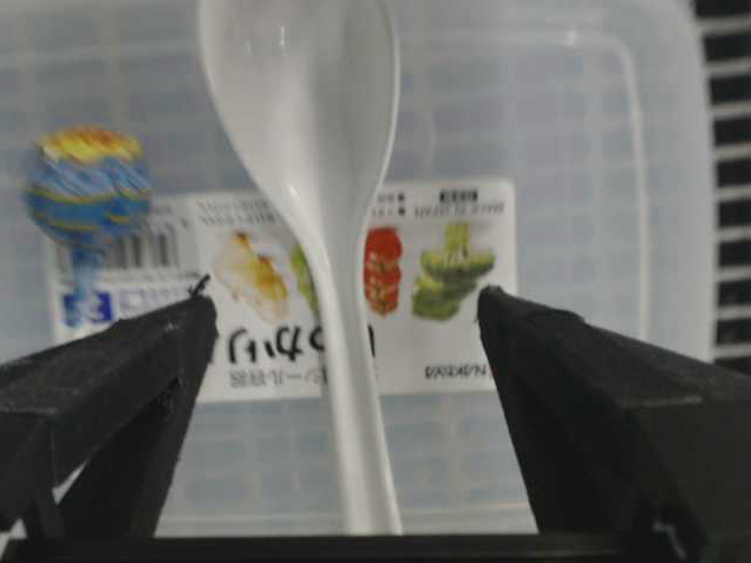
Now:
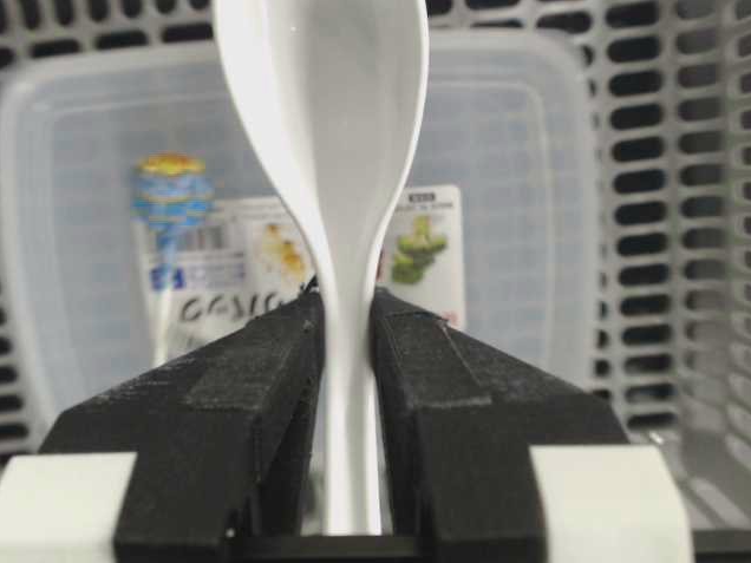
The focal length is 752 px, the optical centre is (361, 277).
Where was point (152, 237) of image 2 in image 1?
[64, 251]
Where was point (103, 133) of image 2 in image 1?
out of view
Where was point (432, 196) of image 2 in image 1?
[474, 195]
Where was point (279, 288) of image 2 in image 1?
[250, 323]
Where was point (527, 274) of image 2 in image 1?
[604, 305]
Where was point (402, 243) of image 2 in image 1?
[428, 261]
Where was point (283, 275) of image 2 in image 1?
[257, 304]
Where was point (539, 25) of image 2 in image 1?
out of view
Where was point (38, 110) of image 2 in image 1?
out of view
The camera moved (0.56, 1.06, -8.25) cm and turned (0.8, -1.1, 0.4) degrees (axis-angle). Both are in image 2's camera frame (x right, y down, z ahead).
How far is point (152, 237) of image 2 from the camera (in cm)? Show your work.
Match in image 1: (64, 251)
Lens distortion: small
Corrected for the turn = (64, 251) rotated by (-0.8, 1.1, -0.4) degrees = (81, 264)
Disparity in x = 81 - 152 = -71 px
Pixels from centre = 81 - 361 = -280 px
Depth = (focal length * move right - pixels from centre * move ahead) / disparity = (752 * 0.56 - (-280) * (-8.25)) / (-71) = (421.12 - 2310) / (-71) = -1888.88 / (-71) = 26.6 cm
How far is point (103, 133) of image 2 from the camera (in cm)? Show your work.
Match in image 1: out of view, so can't triangulate
Estimated depth: about 26.5 cm
